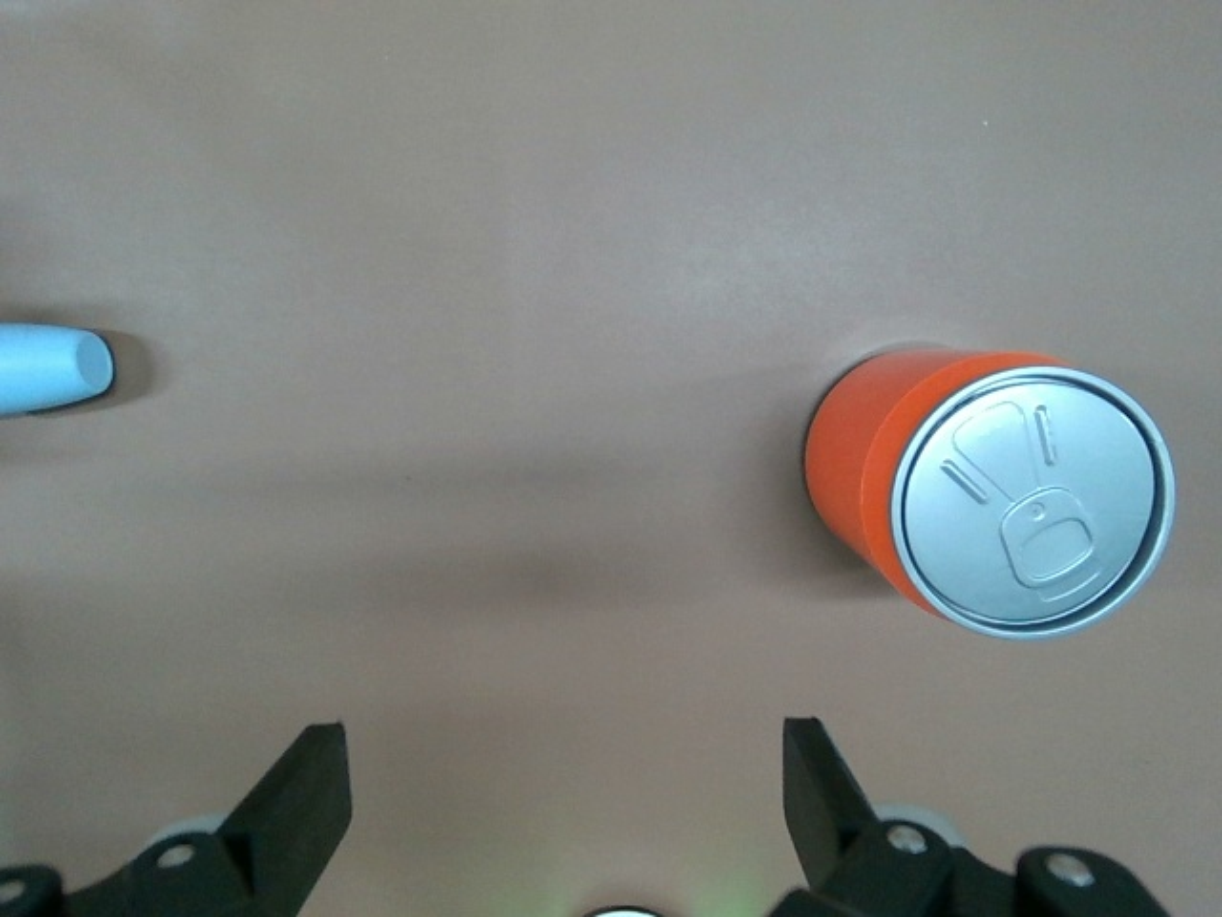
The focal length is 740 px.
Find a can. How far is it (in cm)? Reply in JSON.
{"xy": [999, 482], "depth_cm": 42.9}
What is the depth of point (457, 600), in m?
0.674
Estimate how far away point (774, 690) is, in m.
0.673
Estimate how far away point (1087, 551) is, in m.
0.435
